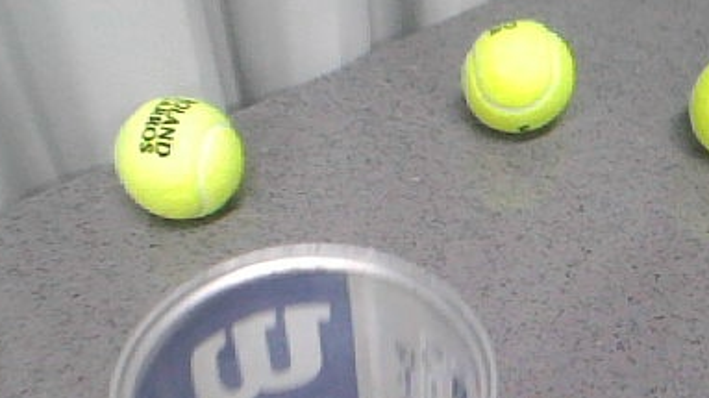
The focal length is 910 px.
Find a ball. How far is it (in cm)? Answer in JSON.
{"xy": [180, 150], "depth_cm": 49.0}
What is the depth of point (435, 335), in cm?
23.9
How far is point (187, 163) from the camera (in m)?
0.49
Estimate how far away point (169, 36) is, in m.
0.54
